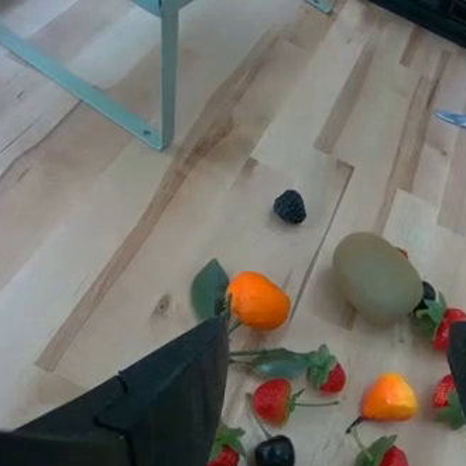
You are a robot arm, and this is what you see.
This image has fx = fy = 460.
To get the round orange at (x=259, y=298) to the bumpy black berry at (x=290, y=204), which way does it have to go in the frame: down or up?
up

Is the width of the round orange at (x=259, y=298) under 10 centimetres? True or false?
True.

